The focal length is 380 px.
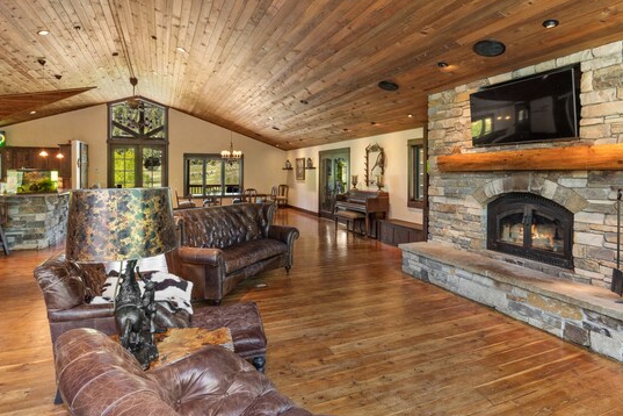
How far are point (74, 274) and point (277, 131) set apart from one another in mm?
9037

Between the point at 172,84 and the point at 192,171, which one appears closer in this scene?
the point at 172,84

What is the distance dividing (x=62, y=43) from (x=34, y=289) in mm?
3870

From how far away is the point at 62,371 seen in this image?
3.58ft

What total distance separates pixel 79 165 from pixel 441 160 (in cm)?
1081

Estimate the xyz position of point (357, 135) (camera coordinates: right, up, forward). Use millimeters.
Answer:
(1141, 1801, 9387)

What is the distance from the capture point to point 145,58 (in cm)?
734

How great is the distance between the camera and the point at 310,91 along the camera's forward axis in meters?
6.67

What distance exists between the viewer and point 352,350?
3071 millimetres

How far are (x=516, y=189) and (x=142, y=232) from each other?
13.2ft

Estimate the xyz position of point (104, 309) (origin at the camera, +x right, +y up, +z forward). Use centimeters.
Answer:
(-130, -64, 236)

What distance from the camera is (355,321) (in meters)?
3.66

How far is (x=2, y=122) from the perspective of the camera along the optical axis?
10578 millimetres

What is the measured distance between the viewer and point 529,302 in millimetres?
3605

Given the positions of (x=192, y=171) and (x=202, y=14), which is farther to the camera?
(x=192, y=171)

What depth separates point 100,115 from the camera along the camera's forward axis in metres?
12.2

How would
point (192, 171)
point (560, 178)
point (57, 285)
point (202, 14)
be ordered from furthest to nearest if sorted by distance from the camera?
point (192, 171)
point (202, 14)
point (560, 178)
point (57, 285)

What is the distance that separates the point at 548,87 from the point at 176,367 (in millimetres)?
4044

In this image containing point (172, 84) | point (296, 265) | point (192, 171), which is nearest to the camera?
point (296, 265)

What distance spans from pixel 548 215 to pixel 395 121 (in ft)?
13.0

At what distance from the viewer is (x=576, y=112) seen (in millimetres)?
3552

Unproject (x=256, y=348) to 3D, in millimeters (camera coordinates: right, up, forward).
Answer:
(-338, -859, 2341)

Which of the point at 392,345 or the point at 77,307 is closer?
the point at 77,307
